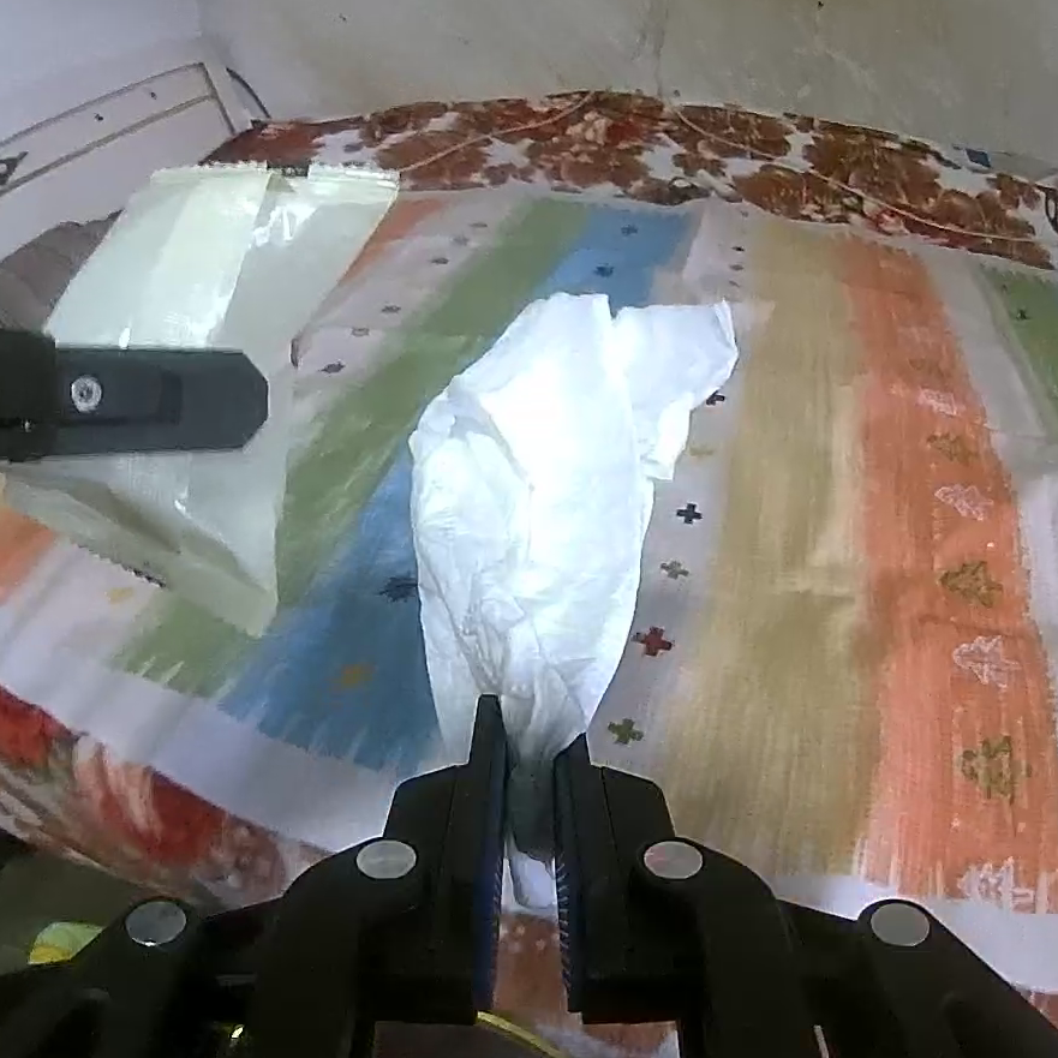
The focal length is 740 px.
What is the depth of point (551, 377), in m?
0.157
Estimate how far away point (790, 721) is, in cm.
33.3
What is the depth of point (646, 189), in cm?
94.0
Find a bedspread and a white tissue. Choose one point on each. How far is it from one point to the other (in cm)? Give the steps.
Bedspread: at (1034, 607), depth: about 37.5 cm
White tissue: at (541, 454), depth: about 14.6 cm
Offset across the image: about 31.7 cm
Depth offset = 37.5 - 14.6 = 22.9 cm
Straight-line distance = sqrt(offset across the image^2 + depth offset^2) = sqrt(31.7^2 + 22.9^2) = 39.1 cm
